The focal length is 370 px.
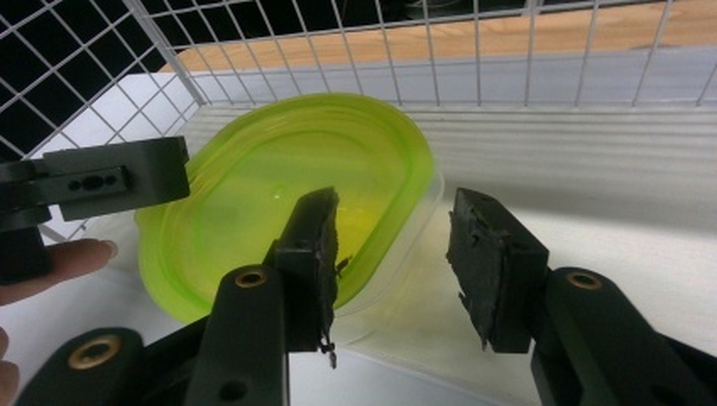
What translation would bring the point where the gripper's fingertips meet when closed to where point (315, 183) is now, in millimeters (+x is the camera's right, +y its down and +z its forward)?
(-25, -14, 24)

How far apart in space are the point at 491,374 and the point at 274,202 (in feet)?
0.331

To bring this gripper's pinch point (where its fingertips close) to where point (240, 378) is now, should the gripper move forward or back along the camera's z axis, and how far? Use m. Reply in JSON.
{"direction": "back", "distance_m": 0.068}

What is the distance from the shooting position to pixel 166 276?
119 millimetres

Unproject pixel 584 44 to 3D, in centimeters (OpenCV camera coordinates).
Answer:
(17.5, -12.2, 28.1)

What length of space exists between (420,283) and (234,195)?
8.6 cm

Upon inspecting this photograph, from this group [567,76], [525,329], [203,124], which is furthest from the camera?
[203,124]

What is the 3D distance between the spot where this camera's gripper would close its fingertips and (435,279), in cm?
5.9

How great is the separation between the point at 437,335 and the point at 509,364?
0.027 metres

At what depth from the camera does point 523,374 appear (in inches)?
5.02

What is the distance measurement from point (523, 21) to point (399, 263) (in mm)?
274

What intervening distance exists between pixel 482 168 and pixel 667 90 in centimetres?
10.5

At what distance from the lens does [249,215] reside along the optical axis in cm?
14.2

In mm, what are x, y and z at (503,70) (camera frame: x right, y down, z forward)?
(97, -88, 244)

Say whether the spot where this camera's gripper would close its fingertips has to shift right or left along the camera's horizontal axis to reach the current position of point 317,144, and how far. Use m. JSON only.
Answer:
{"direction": "left", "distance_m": 0.024}

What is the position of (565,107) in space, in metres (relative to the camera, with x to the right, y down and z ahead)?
(0.113, -0.052, 0.200)

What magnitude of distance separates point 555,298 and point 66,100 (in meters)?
0.835

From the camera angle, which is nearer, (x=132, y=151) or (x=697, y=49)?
(x=132, y=151)

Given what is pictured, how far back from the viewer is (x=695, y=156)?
0.525 feet

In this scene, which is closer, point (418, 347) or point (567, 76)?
point (418, 347)

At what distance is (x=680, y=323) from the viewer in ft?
0.405

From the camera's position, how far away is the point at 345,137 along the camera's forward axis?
13.4 cm

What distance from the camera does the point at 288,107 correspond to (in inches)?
5.60

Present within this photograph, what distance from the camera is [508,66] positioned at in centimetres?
24.5

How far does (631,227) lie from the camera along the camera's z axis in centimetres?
14.8

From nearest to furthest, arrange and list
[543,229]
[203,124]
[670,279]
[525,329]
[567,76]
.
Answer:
[525,329], [670,279], [543,229], [567,76], [203,124]
